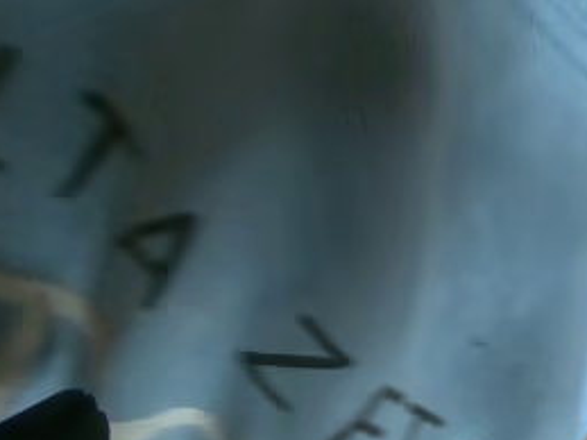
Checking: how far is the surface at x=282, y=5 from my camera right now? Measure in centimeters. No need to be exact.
11 centimeters
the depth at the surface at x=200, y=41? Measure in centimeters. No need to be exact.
11 centimeters
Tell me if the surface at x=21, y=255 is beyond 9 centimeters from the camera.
yes
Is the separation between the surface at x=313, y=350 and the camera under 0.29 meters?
yes
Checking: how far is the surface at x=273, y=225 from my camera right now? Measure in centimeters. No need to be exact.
12 centimeters
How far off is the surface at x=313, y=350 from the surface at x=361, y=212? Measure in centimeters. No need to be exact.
2 centimeters
